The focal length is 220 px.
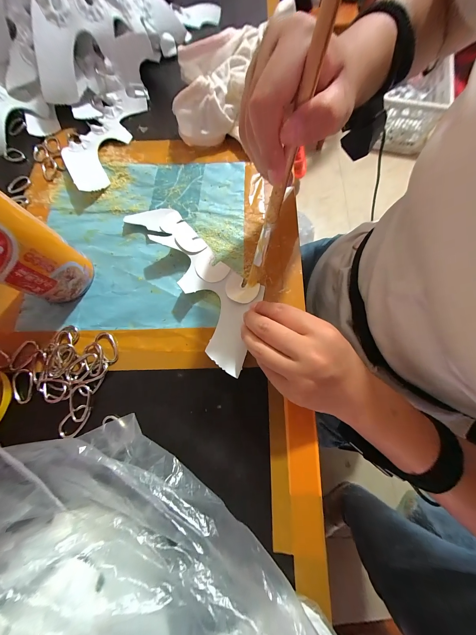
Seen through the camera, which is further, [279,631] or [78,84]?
[78,84]

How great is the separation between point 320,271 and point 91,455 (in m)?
0.363

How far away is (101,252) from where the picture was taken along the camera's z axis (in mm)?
253

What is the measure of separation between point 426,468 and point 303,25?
32.3 centimetres

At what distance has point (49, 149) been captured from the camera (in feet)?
0.956

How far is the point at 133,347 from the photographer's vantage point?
0.228 m

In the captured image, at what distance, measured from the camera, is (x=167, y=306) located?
9.22 inches

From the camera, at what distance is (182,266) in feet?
0.806

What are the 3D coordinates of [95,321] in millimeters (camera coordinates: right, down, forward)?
(-153, 4, 233)

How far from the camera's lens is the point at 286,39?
0.120m

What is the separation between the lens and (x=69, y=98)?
28.6cm

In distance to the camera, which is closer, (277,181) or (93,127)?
(277,181)

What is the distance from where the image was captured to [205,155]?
28.3 cm

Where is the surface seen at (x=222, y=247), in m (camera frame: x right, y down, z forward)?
(-0.018, -0.081, 0.253)

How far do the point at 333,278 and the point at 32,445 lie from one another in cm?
36.5

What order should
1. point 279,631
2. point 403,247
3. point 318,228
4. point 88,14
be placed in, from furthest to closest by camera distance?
point 318,228 → point 88,14 → point 403,247 → point 279,631

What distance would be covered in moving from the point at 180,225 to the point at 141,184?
8.4cm

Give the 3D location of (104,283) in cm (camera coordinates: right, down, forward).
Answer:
(-15.1, -3.8, 24.5)

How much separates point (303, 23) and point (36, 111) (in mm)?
379

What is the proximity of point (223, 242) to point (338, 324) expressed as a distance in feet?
0.614

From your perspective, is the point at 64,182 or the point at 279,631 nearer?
the point at 279,631

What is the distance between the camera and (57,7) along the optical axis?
251 mm

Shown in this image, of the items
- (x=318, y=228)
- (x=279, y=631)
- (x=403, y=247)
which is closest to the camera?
(x=279, y=631)
